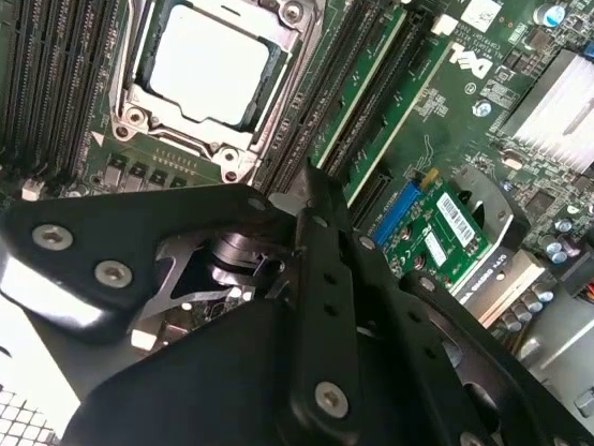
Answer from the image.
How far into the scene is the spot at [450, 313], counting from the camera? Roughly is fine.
It's 5 inches away.
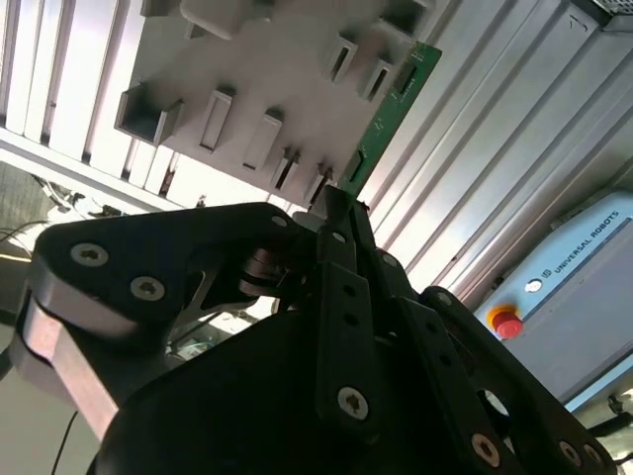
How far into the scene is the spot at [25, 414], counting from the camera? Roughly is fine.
It's 54 inches away.
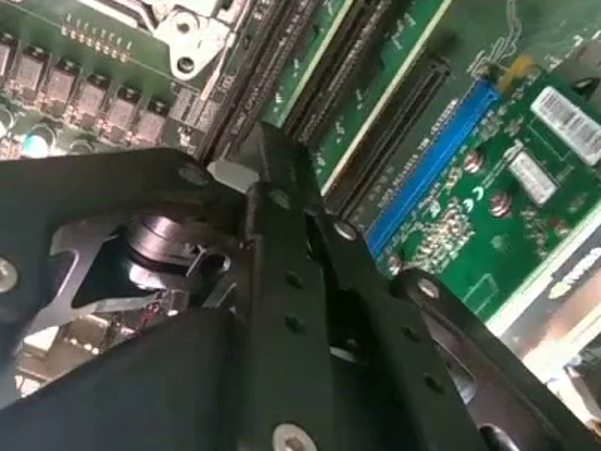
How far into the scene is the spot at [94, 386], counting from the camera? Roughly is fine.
It's 3 inches away.
